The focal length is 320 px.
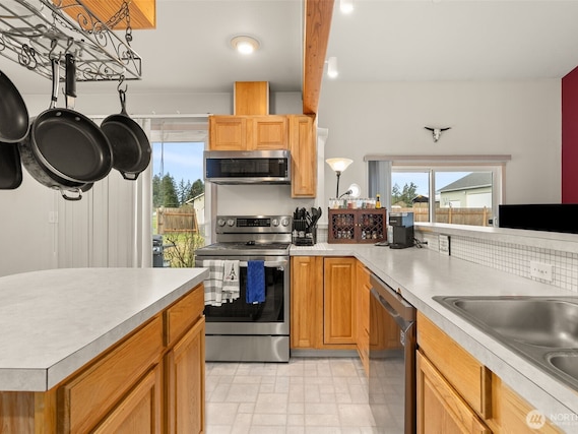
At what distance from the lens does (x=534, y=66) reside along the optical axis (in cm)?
359

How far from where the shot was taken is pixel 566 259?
1155mm

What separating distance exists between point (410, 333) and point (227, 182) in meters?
2.35

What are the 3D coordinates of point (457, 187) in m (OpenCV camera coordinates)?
(2.17, -0.38, 4.06)

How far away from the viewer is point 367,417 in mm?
1831

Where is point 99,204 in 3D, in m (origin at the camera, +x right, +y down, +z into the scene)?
(-2.13, -0.14, 3.63)

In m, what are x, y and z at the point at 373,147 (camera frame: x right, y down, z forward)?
(1.03, -0.84, 3.86)

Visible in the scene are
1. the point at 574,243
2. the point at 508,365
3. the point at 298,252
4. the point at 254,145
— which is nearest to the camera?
the point at 508,365

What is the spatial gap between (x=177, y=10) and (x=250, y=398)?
109 inches

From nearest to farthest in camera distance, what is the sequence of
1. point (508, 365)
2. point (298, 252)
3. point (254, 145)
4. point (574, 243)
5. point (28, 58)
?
1. point (508, 365)
2. point (574, 243)
3. point (28, 58)
4. point (298, 252)
5. point (254, 145)

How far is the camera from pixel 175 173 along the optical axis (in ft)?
12.3

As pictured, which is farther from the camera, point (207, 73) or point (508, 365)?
point (207, 73)

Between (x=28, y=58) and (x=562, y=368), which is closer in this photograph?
(x=562, y=368)

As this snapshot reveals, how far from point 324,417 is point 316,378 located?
1.48 ft

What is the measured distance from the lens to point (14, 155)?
1.07m

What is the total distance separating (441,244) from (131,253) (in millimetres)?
3156

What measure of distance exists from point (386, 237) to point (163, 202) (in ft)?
8.28

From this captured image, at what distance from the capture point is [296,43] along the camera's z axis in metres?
2.64

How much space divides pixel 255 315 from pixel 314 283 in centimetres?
54

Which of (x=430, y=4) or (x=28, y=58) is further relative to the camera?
(x=430, y=4)

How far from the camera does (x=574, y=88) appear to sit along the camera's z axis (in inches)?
143

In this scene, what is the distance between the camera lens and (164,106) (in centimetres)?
372

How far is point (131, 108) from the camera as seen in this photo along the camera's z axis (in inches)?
146
